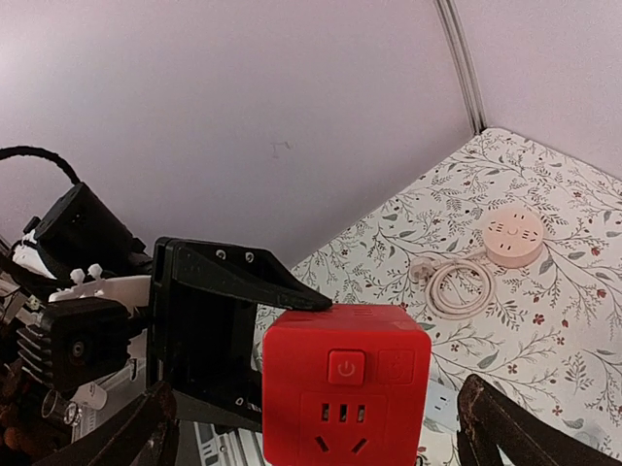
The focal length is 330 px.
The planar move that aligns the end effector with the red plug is 1.0 cm right and 0.2 cm up.
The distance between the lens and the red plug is 10.3 cm.
